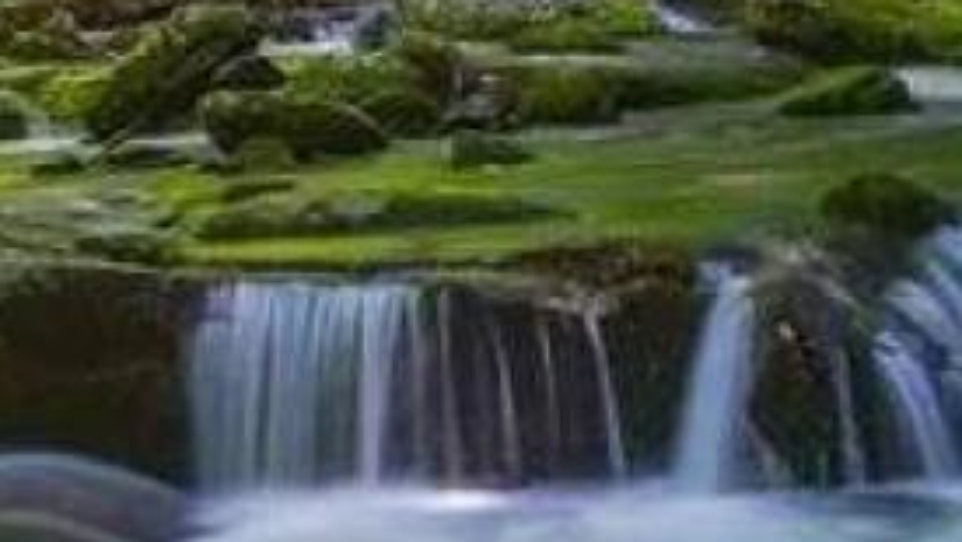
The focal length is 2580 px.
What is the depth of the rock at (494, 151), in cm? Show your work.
Edge pixels: (444, 152), (532, 152)
Physical span ≈ 38.1 cm
Span in the image = 532 - 444 = 88 px
Depth = focal length × physical span / span in the image = 2580 × 38.1 / 88 = 1117.0 cm
